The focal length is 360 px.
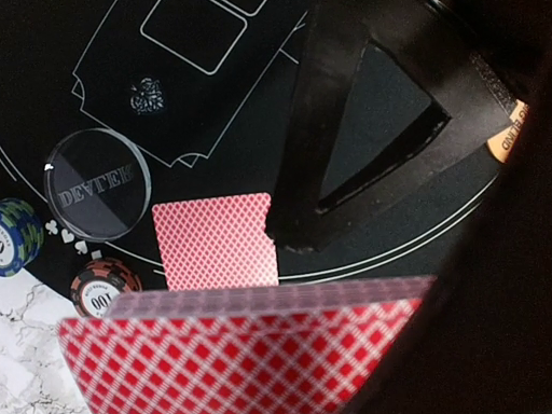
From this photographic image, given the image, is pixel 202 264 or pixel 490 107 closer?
pixel 490 107

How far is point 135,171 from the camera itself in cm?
17.3

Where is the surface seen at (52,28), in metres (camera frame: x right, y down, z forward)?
(-0.119, -0.095, 0.153)

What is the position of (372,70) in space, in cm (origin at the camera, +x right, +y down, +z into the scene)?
(4.9, -7.0, 17.4)

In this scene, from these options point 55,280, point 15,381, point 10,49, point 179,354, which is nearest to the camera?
point 179,354

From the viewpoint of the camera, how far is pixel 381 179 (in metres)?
0.094

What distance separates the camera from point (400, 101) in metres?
0.179

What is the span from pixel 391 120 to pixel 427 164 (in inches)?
3.84

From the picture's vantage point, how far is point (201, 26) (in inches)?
6.37

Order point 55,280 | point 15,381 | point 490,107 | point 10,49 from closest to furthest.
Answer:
point 490,107
point 10,49
point 55,280
point 15,381

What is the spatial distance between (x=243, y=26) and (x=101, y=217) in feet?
0.397

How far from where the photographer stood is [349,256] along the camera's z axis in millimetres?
202

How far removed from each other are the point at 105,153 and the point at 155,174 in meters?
0.029

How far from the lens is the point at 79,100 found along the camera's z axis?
166 mm

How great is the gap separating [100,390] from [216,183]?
144mm

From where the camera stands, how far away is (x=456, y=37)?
74 millimetres

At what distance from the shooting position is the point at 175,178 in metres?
0.183

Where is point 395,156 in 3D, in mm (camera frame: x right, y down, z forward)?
(32, -14, 95)

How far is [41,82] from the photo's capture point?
6.33 inches

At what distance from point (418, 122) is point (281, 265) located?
0.124 metres

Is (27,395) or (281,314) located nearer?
(281,314)

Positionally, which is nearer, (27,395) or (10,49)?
(10,49)

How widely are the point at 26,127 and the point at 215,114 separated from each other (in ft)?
0.357
